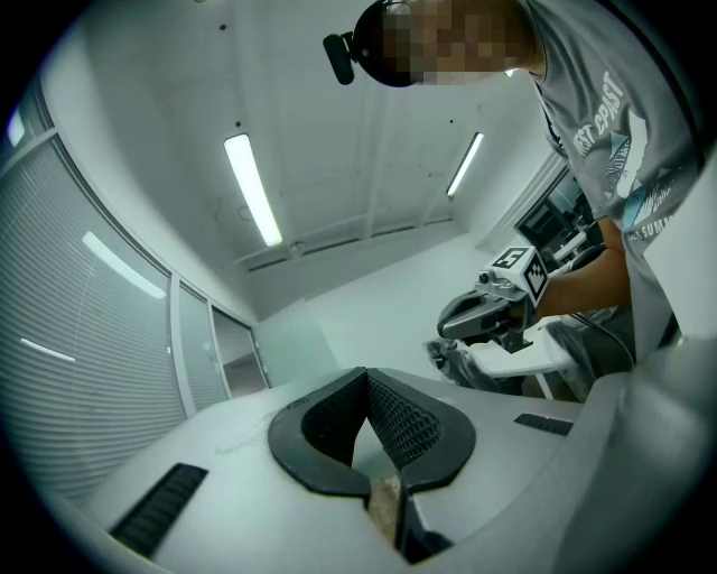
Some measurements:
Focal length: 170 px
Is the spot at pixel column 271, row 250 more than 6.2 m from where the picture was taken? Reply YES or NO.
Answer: NO
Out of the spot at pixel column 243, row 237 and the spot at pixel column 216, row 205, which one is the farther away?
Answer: spot at pixel column 243, row 237
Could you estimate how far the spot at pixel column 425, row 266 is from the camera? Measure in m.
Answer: 3.78
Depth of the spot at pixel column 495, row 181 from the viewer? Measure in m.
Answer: 2.87
